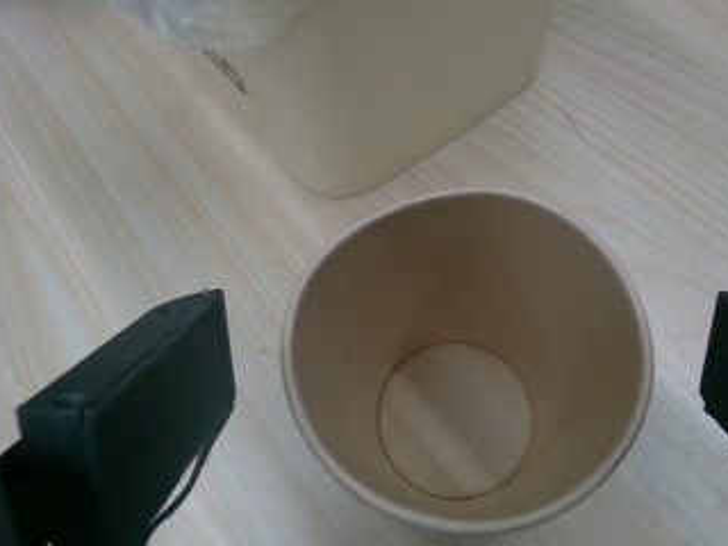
In this image, the depth of the brown paper cup near (x=469, y=346) is roughly 18 cm.
In reality, the brown paper cup near (x=469, y=346) is 7 cm wide.
